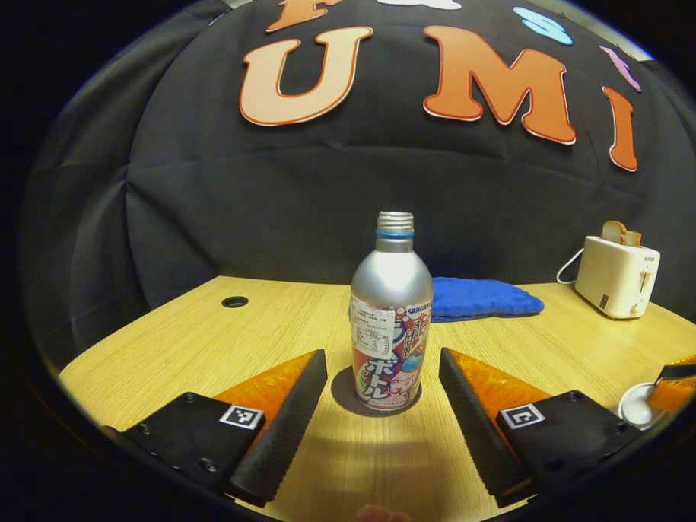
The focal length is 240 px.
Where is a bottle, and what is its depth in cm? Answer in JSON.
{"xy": [393, 279], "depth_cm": 14.7}
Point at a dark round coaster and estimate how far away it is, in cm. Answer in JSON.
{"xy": [342, 383], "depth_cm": 20.9}
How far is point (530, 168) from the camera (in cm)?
42.8
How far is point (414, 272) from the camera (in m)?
0.152
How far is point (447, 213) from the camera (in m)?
0.480
